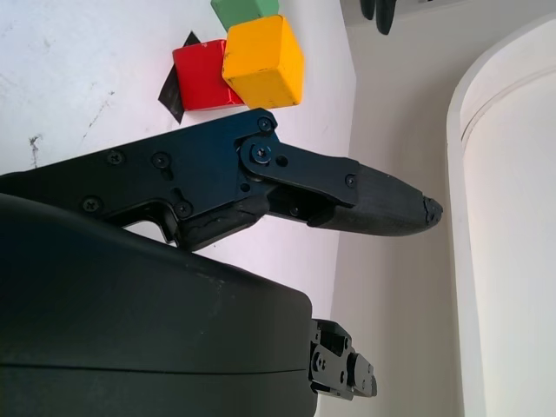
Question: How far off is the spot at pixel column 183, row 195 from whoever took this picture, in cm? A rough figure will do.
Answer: It's about 8 centimetres away.

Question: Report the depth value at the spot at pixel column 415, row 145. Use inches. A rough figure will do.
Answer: It's 39 inches away.

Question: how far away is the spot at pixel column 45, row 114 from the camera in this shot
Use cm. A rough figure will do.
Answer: Around 18 centimetres.

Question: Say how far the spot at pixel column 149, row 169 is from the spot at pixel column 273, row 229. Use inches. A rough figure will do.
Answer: It's about 15 inches.

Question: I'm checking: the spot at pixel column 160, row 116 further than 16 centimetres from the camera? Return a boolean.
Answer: True

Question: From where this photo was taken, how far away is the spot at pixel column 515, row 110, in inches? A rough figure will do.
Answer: The camera is 38 inches from the spot at pixel column 515, row 110.

